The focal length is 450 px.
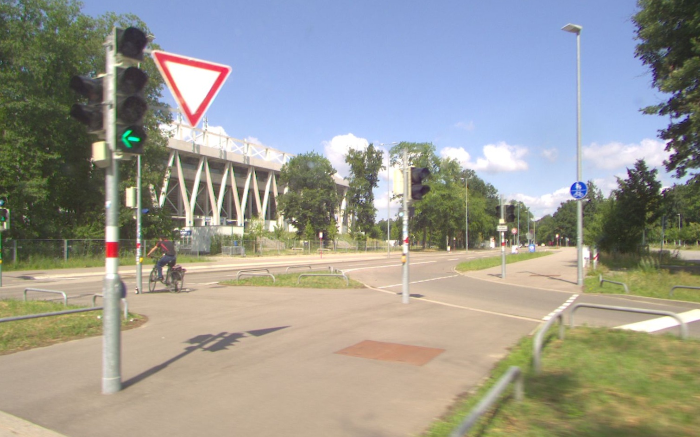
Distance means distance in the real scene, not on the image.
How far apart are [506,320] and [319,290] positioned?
6761 mm

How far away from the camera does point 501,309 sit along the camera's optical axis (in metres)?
9.94

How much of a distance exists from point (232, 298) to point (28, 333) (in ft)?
16.7

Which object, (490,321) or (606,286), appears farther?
(606,286)

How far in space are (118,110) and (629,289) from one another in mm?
14134

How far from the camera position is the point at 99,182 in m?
41.6

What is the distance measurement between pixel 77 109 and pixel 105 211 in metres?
41.7

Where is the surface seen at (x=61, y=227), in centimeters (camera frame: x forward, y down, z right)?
(3790, 78, -2408)

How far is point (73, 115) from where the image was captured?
4.59 meters

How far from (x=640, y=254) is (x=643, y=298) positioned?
20.7 meters

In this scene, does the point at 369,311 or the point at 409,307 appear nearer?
the point at 369,311

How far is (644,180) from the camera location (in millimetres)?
29215

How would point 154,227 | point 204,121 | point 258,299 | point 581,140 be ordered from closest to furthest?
1. point 204,121
2. point 258,299
3. point 581,140
4. point 154,227

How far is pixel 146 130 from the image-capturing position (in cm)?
454

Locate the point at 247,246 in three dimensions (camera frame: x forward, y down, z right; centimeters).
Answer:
(6463, 384, -1454)

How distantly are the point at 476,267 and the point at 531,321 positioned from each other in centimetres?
1967

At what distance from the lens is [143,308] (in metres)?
10.2

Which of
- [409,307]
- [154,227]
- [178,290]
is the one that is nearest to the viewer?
[409,307]

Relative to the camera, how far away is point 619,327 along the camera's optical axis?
7.47 m

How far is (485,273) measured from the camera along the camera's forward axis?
75.6 ft

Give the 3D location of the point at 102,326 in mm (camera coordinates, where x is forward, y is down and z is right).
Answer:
(7623, 1764, -4182)

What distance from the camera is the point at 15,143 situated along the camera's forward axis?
1363 inches

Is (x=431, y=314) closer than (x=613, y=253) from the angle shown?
Yes
